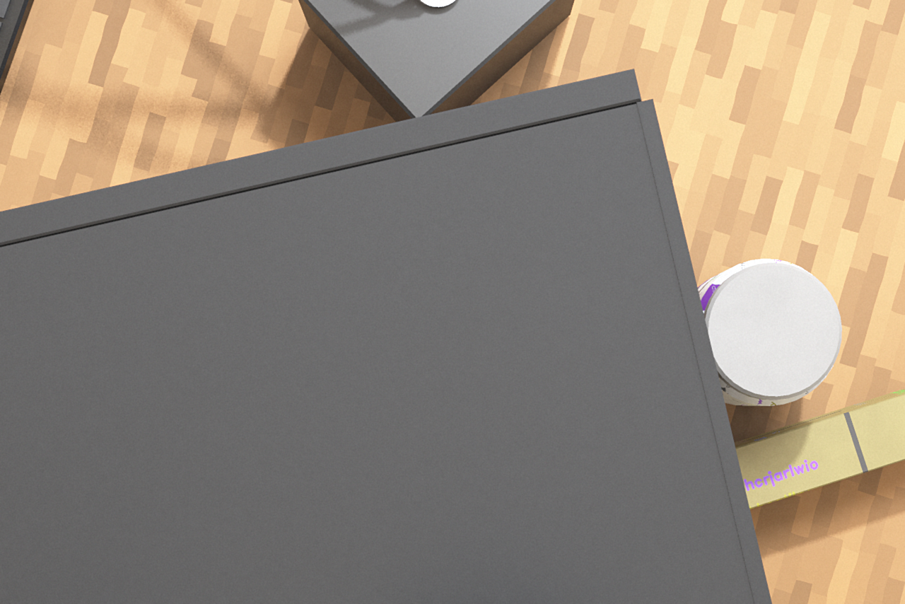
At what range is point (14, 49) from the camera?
1.052 metres

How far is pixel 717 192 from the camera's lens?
1.051m

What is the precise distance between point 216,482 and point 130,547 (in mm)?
45

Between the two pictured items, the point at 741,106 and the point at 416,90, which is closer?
the point at 416,90

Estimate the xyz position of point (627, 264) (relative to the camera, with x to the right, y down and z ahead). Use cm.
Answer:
(7.3, -1.6, 70.6)

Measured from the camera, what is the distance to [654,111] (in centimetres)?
70.9

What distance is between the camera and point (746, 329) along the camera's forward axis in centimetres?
94.0

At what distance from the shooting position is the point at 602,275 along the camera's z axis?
0.705 m

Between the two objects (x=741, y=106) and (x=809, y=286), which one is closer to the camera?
(x=809, y=286)

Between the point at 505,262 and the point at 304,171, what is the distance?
0.304 feet

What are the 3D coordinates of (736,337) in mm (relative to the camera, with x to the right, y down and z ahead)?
(158, 20, 939)

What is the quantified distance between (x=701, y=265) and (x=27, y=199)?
0.423m

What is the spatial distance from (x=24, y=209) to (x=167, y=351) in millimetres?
85

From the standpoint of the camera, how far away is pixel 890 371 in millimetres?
1044

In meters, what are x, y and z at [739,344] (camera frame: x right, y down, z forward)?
(0.160, 0.024, 0.939)

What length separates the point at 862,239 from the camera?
3.443ft

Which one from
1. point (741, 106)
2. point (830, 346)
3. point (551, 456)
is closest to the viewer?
point (551, 456)

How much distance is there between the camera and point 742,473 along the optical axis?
996mm

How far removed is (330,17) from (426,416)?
338 millimetres

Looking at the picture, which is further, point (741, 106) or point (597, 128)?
point (741, 106)

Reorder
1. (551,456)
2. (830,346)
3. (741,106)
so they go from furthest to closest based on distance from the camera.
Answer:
1. (741,106)
2. (830,346)
3. (551,456)

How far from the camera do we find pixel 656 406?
70.2cm

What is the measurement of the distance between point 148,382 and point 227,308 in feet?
0.147
